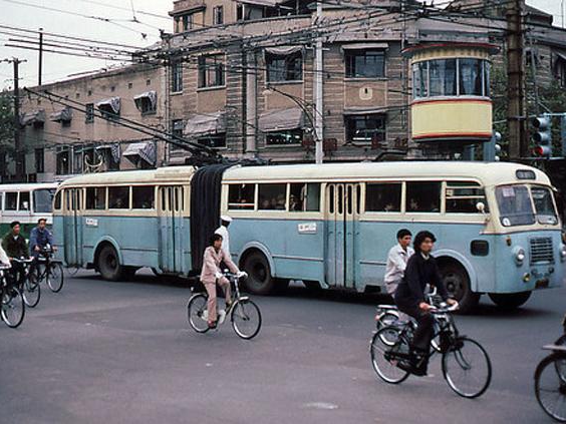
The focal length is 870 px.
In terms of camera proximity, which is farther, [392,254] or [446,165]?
[446,165]

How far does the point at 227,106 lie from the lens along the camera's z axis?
140 ft

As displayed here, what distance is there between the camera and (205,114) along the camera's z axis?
4372 cm

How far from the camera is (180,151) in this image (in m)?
45.4

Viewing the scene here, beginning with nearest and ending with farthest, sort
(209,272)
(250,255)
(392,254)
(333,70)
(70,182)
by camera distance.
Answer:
(392,254), (209,272), (250,255), (70,182), (333,70)

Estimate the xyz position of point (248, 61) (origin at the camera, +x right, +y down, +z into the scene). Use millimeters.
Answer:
(-1689, -7340, 42353)

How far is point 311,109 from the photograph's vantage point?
39651mm

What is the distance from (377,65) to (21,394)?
1277 inches

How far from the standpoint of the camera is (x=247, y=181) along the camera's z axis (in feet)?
66.3

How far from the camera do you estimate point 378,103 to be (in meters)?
39.6

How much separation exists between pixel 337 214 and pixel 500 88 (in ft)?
87.2

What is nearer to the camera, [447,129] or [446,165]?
[446,165]

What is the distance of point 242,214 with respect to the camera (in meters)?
20.2

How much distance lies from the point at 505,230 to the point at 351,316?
3.15 metres

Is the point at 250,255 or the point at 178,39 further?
the point at 178,39

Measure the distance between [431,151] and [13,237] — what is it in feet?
74.0

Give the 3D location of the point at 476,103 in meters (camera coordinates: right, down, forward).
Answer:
(6.55, -3.68, 29.59)

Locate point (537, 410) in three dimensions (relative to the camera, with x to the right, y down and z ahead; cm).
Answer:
(246, 192, 844)

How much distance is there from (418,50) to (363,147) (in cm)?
1026

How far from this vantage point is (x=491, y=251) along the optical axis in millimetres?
15366

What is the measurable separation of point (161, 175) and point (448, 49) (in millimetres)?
12090

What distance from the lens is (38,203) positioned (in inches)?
1221

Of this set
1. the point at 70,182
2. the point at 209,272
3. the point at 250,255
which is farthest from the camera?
the point at 70,182
